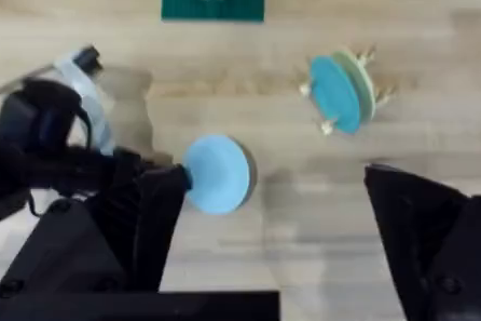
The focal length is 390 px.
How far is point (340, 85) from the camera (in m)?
0.51
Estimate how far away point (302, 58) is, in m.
0.61
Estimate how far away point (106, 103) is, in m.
0.60
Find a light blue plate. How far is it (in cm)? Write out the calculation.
Pixel: (217, 162)
Endpoints: (215, 135), (220, 214)
Size in pixels = √((220 - 215)² + (214 - 135)²) = 79 px
Real size ≈ 11.7 cm
Distance from the camera = focal length · real size / size in pixels = 390 · 11.7 / 79 = 57.8 cm
